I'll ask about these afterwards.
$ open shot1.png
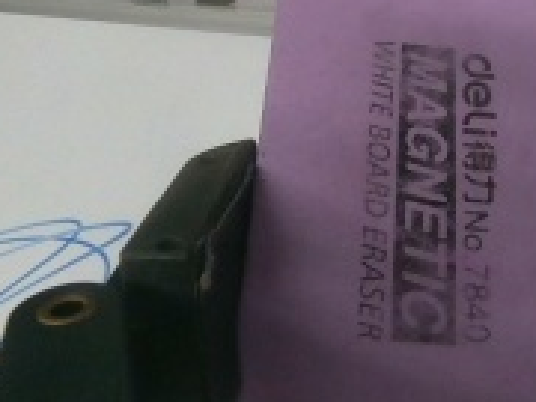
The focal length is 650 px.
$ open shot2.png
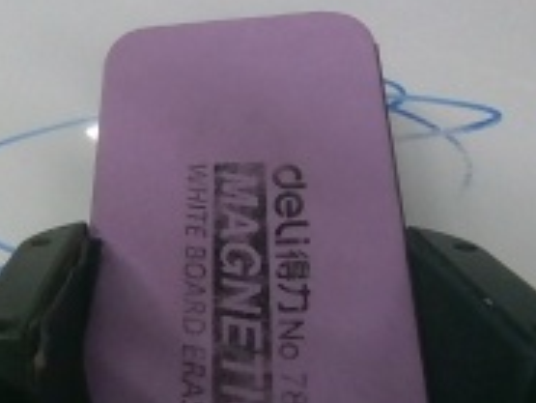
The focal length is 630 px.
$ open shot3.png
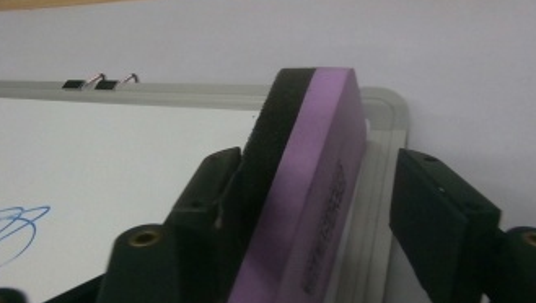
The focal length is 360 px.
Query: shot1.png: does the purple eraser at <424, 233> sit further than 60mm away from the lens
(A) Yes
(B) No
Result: A
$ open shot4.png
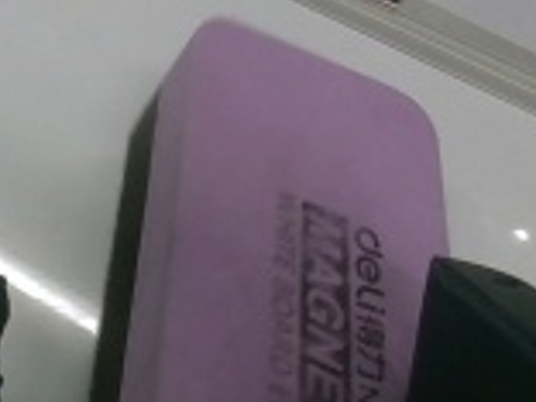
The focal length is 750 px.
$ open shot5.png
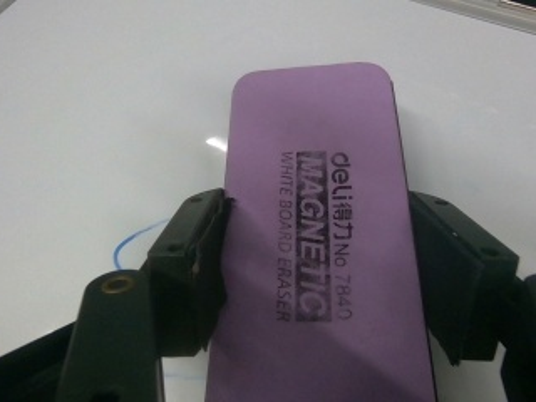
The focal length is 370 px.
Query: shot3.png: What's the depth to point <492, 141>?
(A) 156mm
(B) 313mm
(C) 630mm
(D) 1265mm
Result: A
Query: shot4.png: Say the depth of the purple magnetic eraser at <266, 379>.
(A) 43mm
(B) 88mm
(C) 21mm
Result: B
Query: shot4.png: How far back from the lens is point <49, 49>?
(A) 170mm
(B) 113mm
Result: A
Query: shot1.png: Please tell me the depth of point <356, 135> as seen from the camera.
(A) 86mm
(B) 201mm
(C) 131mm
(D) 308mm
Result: A
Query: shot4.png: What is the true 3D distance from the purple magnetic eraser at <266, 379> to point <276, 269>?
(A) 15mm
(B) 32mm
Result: A
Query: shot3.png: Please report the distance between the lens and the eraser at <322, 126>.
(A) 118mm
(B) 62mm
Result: A
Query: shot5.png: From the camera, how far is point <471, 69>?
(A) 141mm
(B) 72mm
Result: A
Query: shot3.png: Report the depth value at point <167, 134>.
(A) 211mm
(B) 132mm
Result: A
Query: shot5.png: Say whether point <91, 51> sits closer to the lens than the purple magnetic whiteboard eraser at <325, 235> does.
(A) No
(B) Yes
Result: A
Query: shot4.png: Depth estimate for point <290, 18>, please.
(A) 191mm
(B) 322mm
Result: A
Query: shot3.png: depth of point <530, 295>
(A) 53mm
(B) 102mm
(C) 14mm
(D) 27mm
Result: A
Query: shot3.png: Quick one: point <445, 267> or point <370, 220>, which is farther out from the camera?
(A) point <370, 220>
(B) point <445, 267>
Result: A
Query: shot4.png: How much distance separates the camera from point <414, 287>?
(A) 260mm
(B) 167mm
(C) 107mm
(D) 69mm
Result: C
